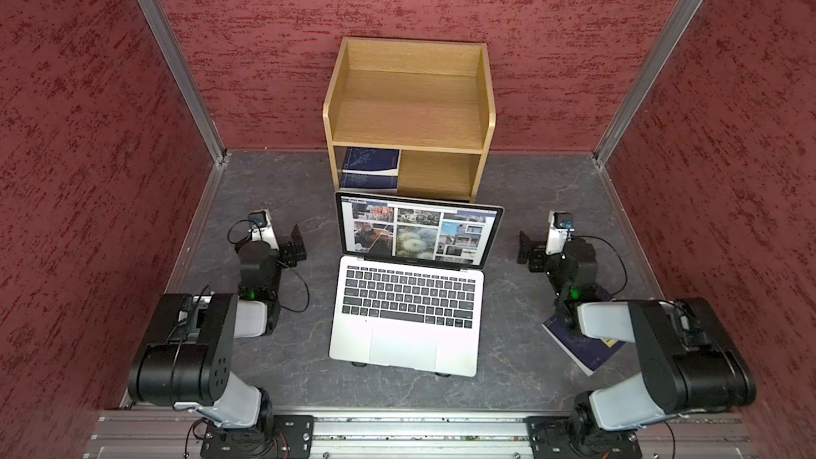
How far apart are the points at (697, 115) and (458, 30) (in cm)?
56.7
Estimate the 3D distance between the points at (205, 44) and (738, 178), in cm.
120.8
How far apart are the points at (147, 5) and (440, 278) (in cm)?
88.1
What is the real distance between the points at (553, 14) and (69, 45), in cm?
97.6
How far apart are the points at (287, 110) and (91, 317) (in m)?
0.669
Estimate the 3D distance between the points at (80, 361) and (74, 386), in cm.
4.1
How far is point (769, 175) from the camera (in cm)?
72.0
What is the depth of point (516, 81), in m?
1.077
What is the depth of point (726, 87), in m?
0.815
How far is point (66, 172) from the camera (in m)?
0.688
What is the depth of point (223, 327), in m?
0.483
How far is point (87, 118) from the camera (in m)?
0.736
